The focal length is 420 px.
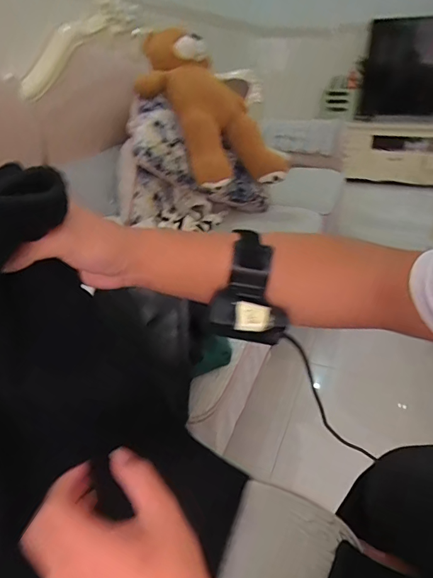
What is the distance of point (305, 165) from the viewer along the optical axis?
202.7 cm

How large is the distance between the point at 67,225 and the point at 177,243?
9.3 centimetres

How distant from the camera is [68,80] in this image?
167.5cm

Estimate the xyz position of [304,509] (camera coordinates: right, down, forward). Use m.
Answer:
(0.120, 0.303, 0.570)

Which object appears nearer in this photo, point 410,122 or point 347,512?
point 347,512

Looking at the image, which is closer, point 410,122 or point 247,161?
point 247,161

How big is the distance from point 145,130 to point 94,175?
0.259 metres

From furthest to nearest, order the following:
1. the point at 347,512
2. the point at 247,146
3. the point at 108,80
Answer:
1. the point at 108,80
2. the point at 247,146
3. the point at 347,512

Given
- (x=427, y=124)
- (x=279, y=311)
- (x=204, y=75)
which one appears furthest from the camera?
(x=427, y=124)

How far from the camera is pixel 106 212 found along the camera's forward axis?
1.535 m

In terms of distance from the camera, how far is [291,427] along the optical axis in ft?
3.238

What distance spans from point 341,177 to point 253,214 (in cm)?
125.8

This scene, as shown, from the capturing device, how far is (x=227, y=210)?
1517 mm

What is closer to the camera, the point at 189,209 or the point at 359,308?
the point at 359,308

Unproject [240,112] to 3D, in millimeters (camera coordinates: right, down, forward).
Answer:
(75, -560, 1317)

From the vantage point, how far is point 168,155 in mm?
1294

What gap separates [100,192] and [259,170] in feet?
1.876

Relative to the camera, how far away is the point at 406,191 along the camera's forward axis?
2.662m

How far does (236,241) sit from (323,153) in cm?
186.5

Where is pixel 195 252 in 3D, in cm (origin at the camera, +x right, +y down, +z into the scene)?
(-1.9, -3.2, 36.6)

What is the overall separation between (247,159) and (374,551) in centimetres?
120.5

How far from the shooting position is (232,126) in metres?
1.366

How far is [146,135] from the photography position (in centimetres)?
129.2
